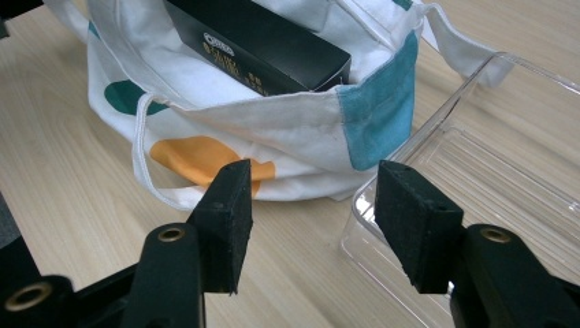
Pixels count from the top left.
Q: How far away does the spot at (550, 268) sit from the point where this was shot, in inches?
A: 7.9 in, roughly.
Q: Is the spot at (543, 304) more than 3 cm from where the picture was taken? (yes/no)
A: yes
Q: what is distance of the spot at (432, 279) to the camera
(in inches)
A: It's 3.0 in away.
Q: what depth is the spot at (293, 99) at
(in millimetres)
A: Its depth is about 163 mm.
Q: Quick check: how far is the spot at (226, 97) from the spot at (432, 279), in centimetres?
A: Looks like 20.3 cm.
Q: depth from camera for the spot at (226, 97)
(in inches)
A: 9.4 in from the camera.
